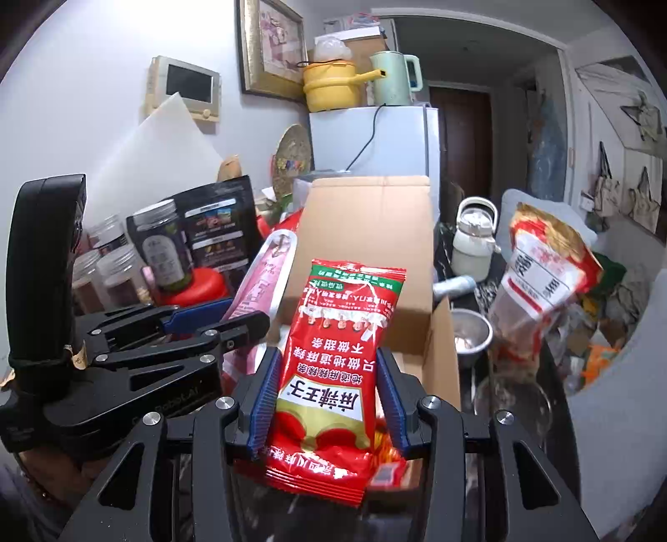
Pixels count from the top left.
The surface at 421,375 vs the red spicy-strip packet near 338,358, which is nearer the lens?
The red spicy-strip packet near 338,358 is closer.

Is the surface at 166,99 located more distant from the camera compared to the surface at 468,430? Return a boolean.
True

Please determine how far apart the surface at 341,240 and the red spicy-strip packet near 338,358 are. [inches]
Just about 12.2 inches.

